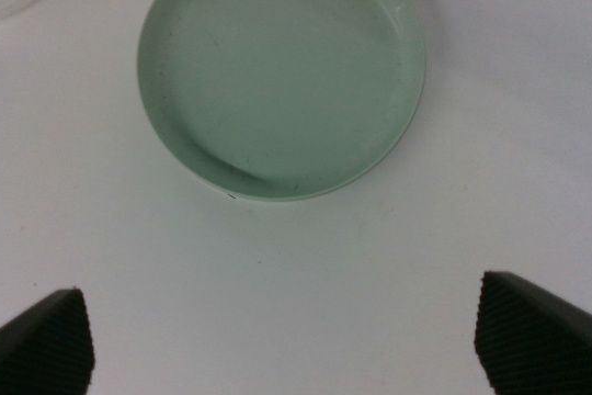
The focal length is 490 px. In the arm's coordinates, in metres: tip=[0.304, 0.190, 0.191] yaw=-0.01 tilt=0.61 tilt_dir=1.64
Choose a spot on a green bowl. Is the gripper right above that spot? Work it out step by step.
Green bowl: at (283, 93)
Where the gripper would land: (295, 333)
Gap right in the image ~ -0.005 m
Gap up in the image ~ 0.153 m
Image right, in the arm's axes = (cos(yaw), sin(yaw)) = (cos(-0.01), sin(-0.01)) = (1.000, -0.010)
Image up, in the arm's axes = (-sin(yaw), cos(yaw)) = (0.010, 1.000)
Move = gap right * image right + gap up * image up = -0.005 * (1.000, -0.010) + 0.153 * (0.010, 1.000) = (-0.003, 0.153) m
Target = tip + move = (0.304, 0.190) + (-0.003, 0.153) = (0.301, 0.343) m
Distance to move = sqrt((-0.003)**2 + 0.153**2) = 0.153 m
Lined up (within 0.02 m)? 0.153 >= 0.02, so no
